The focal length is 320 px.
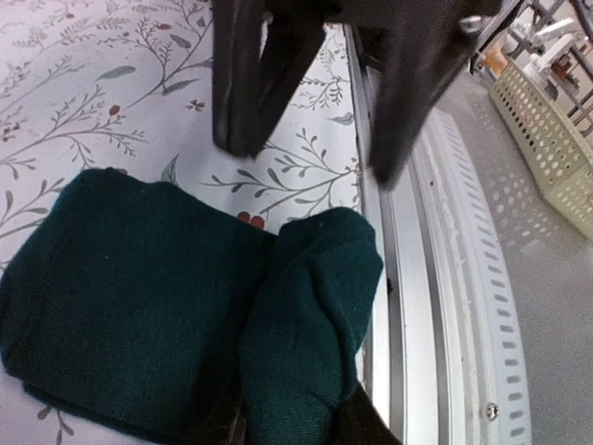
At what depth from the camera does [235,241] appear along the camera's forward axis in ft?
0.398

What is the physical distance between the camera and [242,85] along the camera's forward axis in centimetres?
7.5

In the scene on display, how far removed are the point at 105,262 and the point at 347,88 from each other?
21.6cm

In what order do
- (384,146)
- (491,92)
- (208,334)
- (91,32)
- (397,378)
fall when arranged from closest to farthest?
(384,146) < (208,334) < (397,378) < (91,32) < (491,92)

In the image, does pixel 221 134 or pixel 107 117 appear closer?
pixel 221 134

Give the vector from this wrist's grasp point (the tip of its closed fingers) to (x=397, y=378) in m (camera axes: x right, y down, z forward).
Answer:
(0.044, 0.018, 0.026)

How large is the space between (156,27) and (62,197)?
16.5 cm

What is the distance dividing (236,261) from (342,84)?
0.182 metres

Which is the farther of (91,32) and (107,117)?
(91,32)

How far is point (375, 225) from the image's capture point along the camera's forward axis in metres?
0.164

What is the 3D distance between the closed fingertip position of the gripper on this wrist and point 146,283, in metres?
0.058

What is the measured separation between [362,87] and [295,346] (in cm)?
23.4

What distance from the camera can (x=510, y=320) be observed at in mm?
167

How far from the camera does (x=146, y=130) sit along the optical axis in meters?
0.139

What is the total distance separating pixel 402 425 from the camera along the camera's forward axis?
0.356ft

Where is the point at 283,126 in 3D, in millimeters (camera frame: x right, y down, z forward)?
(-6, -53, 178)

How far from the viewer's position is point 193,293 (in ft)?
0.337

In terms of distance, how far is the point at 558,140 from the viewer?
0.981 feet

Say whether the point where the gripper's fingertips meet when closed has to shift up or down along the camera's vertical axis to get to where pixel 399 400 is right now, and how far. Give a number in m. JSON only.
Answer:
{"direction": "down", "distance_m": 0.026}

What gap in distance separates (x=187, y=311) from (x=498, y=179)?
0.996 ft

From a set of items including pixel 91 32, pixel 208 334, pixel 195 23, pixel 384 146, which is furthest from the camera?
pixel 195 23

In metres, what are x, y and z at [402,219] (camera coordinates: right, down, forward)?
(0.063, 0.001, 0.175)

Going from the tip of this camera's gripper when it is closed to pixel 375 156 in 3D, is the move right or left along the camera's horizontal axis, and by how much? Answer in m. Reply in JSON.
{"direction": "right", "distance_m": 0.018}

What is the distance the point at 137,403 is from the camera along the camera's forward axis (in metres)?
0.075

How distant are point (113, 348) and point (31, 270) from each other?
38mm

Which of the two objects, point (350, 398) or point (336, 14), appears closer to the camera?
point (350, 398)

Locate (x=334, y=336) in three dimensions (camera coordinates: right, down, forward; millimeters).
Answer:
(11, 30, 77)
